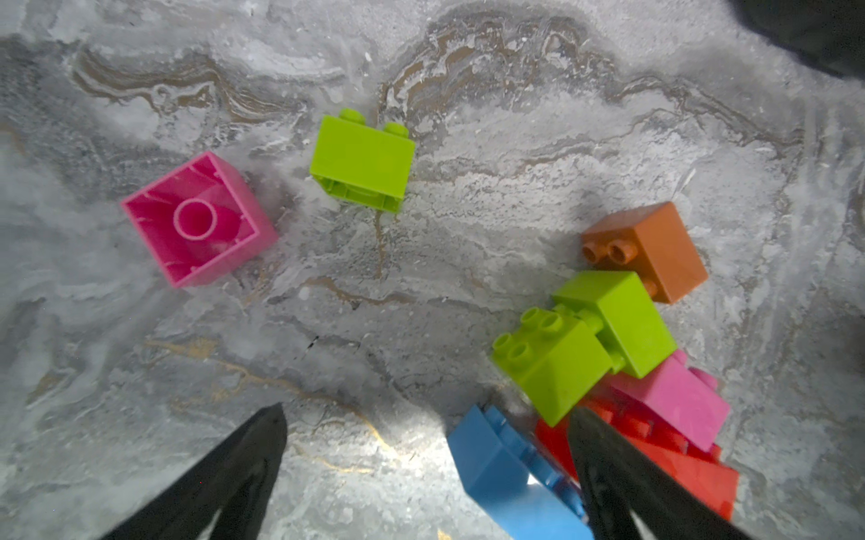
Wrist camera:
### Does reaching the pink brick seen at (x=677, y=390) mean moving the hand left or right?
right

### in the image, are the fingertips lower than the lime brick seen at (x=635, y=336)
yes

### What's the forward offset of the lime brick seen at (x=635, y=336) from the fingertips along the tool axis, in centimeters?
about 2.3 cm

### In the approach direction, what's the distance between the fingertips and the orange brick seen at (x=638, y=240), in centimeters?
about 4.0 cm

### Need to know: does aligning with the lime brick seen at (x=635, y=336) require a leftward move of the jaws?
no

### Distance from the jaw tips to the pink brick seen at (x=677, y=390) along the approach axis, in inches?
about 0.6 in

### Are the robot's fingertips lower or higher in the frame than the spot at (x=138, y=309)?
lower

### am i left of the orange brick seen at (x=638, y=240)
yes

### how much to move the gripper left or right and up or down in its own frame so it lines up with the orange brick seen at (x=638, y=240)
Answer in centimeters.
7.9 cm to the right, then 4.2 cm up

